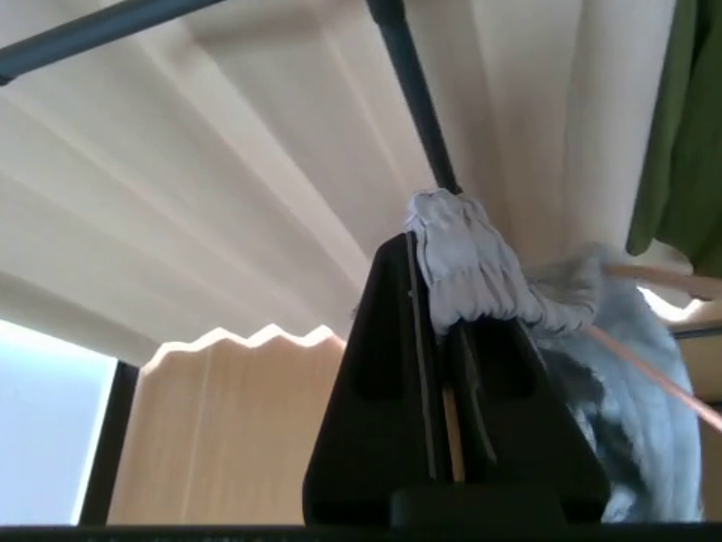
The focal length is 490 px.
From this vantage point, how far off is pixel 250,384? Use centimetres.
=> 153.8 centimetres
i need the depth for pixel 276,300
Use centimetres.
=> 117.5 centimetres
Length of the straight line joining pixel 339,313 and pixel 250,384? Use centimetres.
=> 47.8 centimetres
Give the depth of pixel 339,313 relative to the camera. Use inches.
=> 48.7 inches
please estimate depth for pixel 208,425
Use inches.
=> 60.3 inches
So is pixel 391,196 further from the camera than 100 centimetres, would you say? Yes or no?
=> no
